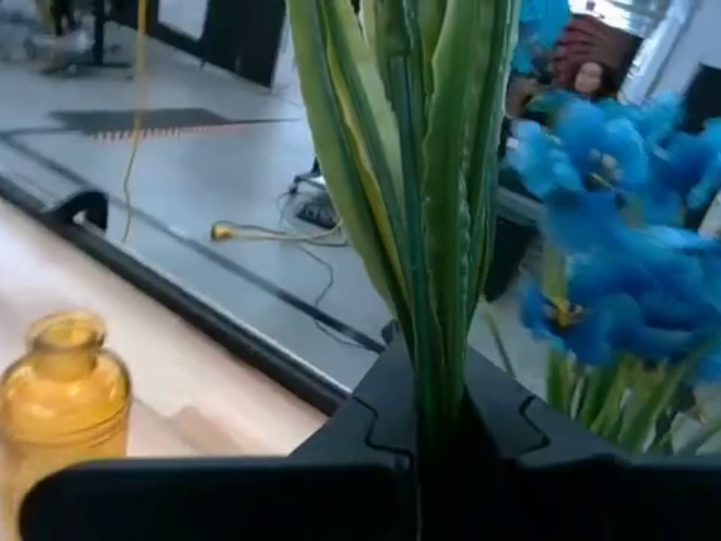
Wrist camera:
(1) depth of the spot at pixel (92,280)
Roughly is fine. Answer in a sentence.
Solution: The spot at pixel (92,280) has a depth from the camera of 0.5 meters.
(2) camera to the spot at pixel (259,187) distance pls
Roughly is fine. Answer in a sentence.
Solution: Along the camera's viewing axis, the spot at pixel (259,187) is 3.2 meters out.
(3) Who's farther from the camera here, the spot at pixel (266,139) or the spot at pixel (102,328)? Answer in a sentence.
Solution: When the spot at pixel (266,139) and the spot at pixel (102,328) are compared by camera distance, the farther is the spot at pixel (266,139).
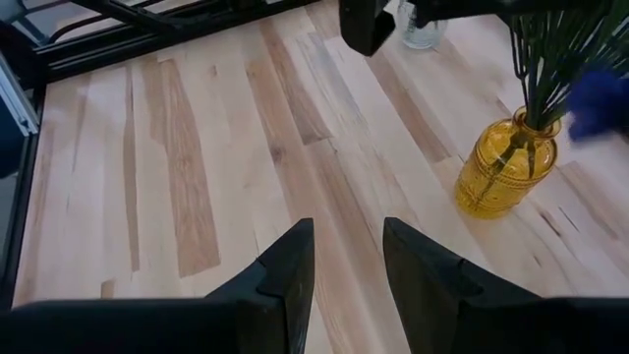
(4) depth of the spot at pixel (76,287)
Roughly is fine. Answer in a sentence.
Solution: The spot at pixel (76,287) has a depth from the camera of 0.4 meters.
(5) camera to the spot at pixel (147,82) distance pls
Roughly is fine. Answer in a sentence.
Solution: Along the camera's viewing axis, the spot at pixel (147,82) is 0.5 meters out.
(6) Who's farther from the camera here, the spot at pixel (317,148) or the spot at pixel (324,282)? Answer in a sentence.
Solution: When the spot at pixel (317,148) and the spot at pixel (324,282) are compared by camera distance, the farther is the spot at pixel (317,148).
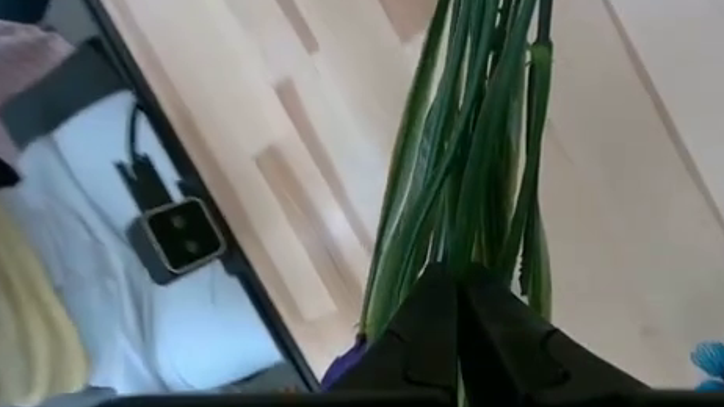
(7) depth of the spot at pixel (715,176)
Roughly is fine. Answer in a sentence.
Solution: The spot at pixel (715,176) has a depth from the camera of 0.2 meters.
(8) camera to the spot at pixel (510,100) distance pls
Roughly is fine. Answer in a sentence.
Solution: Along the camera's viewing axis, the spot at pixel (510,100) is 0.1 meters out.
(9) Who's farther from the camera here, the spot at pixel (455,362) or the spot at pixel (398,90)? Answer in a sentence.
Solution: When the spot at pixel (455,362) and the spot at pixel (398,90) are compared by camera distance, the farther is the spot at pixel (398,90).
